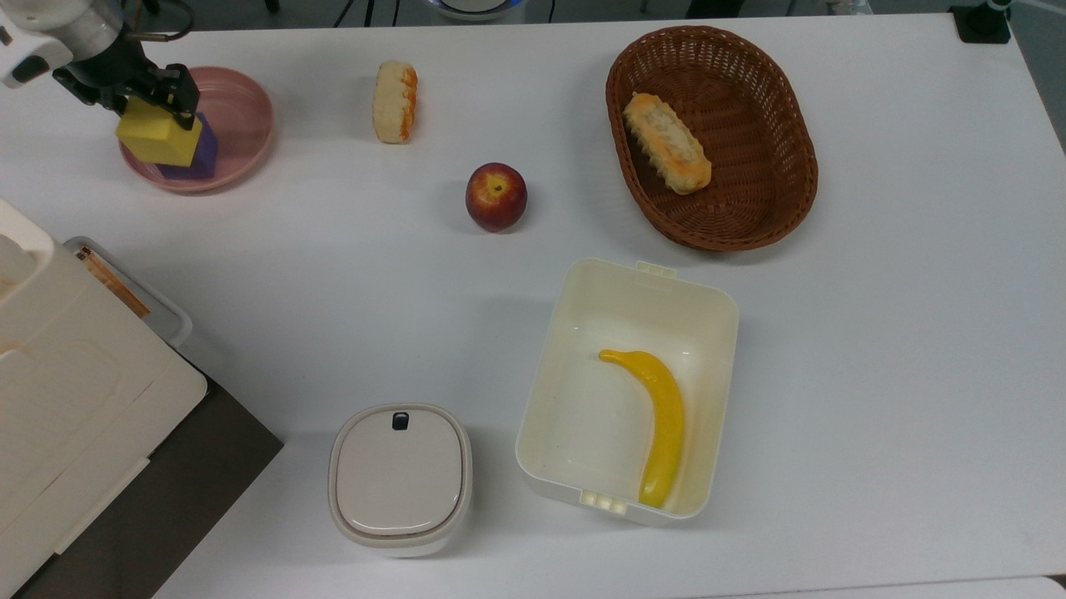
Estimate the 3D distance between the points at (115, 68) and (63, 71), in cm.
9.7
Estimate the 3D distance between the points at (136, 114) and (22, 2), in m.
0.260
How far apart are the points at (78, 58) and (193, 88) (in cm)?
13.2
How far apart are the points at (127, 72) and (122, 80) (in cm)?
1.0
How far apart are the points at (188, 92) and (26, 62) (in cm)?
16.0
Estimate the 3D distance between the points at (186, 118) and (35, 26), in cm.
21.5
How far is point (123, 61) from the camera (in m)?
0.746
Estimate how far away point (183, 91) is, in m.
0.801
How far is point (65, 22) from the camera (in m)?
0.666
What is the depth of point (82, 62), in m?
0.722
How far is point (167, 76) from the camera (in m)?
0.791
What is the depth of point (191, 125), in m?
0.882
